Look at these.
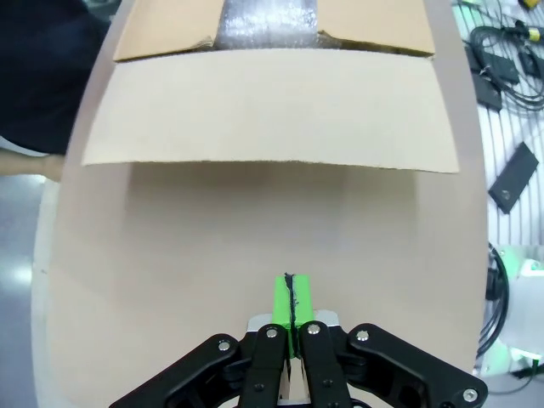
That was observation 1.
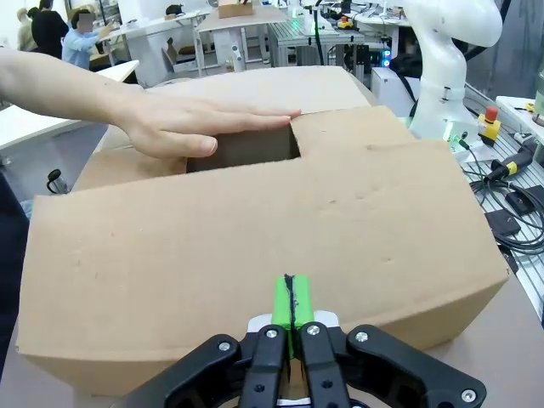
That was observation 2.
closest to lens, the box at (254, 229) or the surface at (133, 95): The box at (254, 229).
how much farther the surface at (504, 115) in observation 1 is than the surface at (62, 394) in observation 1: 145 millimetres.
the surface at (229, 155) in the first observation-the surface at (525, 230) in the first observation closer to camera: The surface at (229, 155) in the first observation.
